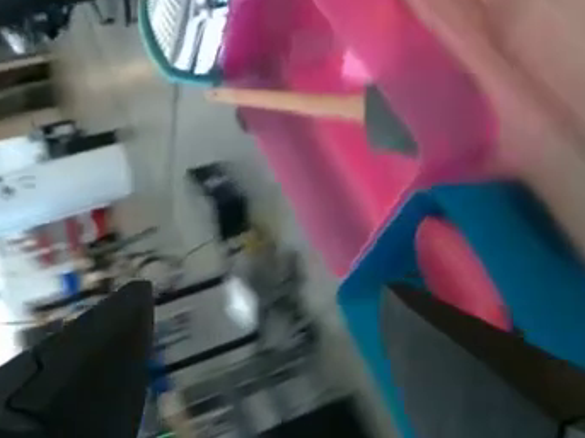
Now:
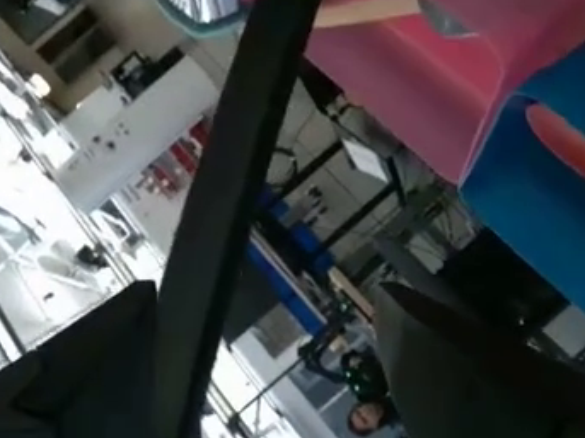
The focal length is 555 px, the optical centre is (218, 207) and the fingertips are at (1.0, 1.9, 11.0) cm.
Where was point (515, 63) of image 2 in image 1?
[427, 168]
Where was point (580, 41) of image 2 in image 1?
[475, 181]
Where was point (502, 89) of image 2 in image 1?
[407, 191]
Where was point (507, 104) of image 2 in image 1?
[408, 204]
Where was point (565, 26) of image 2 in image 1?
[469, 162]
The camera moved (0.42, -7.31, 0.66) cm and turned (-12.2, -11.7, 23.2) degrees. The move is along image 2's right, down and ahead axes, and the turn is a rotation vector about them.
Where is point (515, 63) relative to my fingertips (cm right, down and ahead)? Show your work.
Match in image 1: (427, 168)
Lens distortion: small
Without the rotation = (427, 168) rotated by (12.2, 11.7, -23.2) degrees = (518, -82)
Shift in y = -82 - 63 = -145 px
Pixels from centre = -82 - 207 = -289 px
Depth = (focal length · move down - pixels from centre · move ahead) / shift = (555 · (-7.31) - (-289) · 0.66) / (-145) = (-4057.05 - (-190.74)) / (-145) = -3866.31 / (-145) = 26.7 cm
Right of the camera ≈ 14.5 cm
Down from the camera ≈ -7.0 cm
From the fingertips = (right, down, depth) - fingertips = (14.5, -7.0, 26.7) - (1.0, 1.9, 11.0) = (13.5, -8.9, 15.7) cm
Would closing now pinch that exact spot? no
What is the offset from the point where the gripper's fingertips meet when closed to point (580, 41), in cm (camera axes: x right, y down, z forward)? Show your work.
Match in image 1: (475, 181)
Lens distortion: small
Without the rotation = (475, 181) rotated by (12.2, 11.7, -23.2) degrees = (582, -95)
Shift in y = -95 - 41 = -136 px
Pixels from centre = -95 - 207 = -302 px
Depth = (focal length · move down - pixels from centre · move ahead) / shift = (555 · (-7.31) - (-302) · 0.66) / (-136) = (-4057.05 - (-199.32)) / (-136) = -3857.73 / (-136) = 28.4 cm
Right of the camera ≈ 18.8 cm
Down from the camera ≈ -8.6 cm
From the fingertips = (right, down, depth) - fingertips = (18.8, -8.6, 28.4) - (1.0, 1.9, 11.0) = (17.8, -10.5, 17.4) cm
Would closing now pinch that exact spot? no
